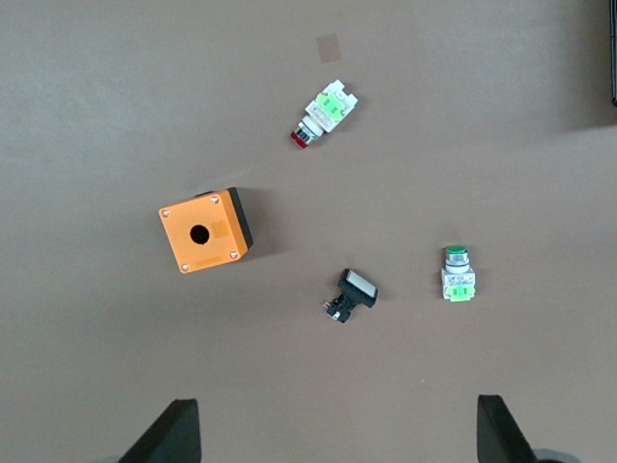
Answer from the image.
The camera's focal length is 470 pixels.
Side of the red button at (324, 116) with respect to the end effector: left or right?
Left
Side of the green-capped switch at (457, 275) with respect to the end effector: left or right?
Right
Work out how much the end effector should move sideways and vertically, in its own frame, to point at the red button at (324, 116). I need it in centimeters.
4.3 centimeters to the left, then 15.6 centimeters up
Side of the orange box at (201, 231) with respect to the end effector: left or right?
Left
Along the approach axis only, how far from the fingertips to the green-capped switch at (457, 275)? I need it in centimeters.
About 40.6 centimeters
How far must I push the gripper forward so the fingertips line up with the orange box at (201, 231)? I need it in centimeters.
About 36.3 centimeters
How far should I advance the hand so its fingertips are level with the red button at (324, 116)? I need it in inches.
About 14.9 inches
